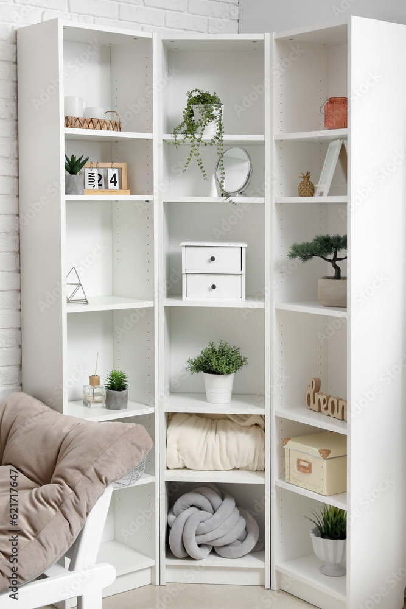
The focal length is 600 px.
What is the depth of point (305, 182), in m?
2.271
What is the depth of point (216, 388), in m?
2.426
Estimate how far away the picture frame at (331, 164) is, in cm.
217.4
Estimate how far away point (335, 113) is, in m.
2.154
